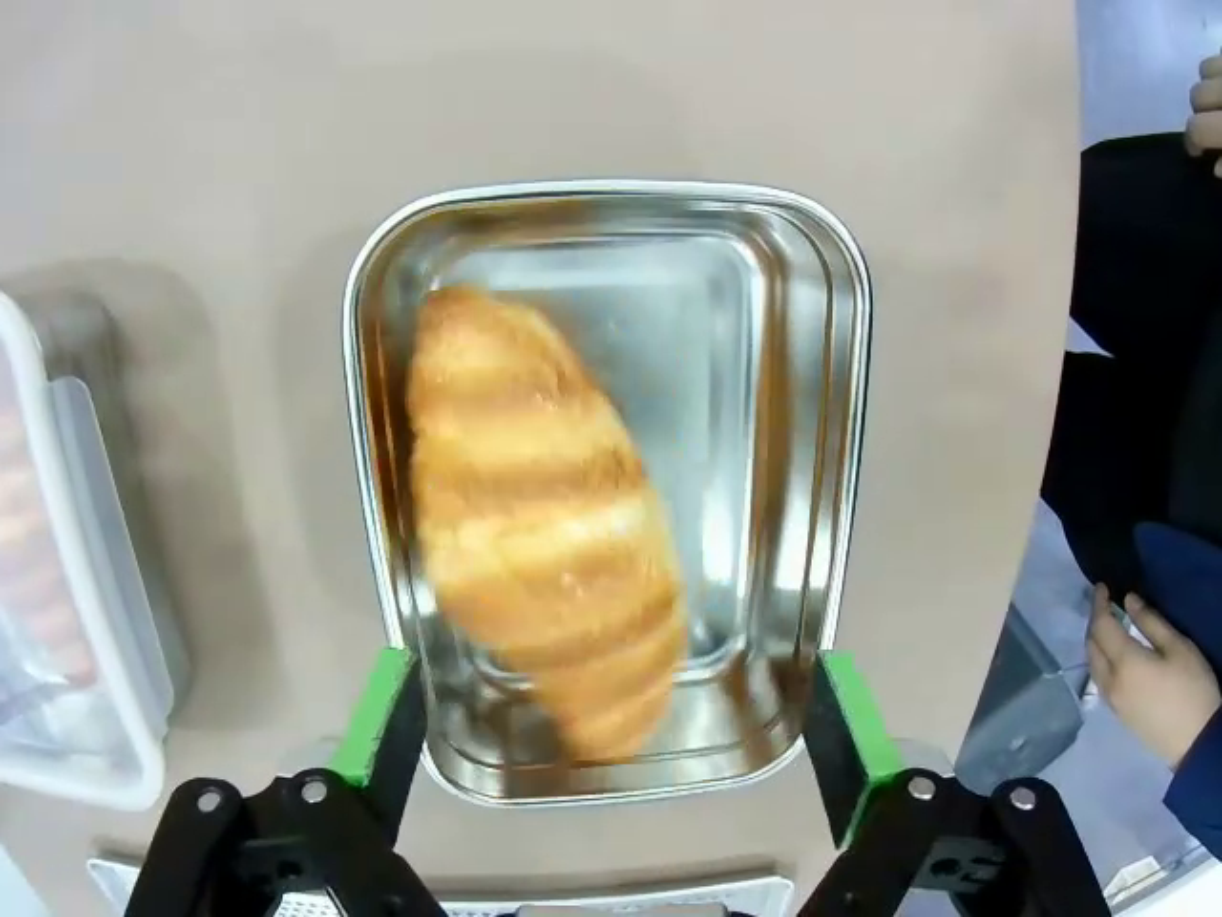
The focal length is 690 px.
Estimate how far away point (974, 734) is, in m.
0.943
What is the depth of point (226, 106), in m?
0.173
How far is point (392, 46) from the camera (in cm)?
17.4
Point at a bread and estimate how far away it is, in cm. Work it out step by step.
Position in the image: (545, 545)
Edges: (422, 576), (646, 474)
Size in the image = sqrt((646 - 422)^2 + (576 - 474)^2) = 246 px
Physical size: about 6.2 cm
Depth = focal length * physical size / size in the image = 690 * 6.2 / 246 = 17.4 cm
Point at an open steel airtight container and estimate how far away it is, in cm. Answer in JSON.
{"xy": [841, 383], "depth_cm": 17.4}
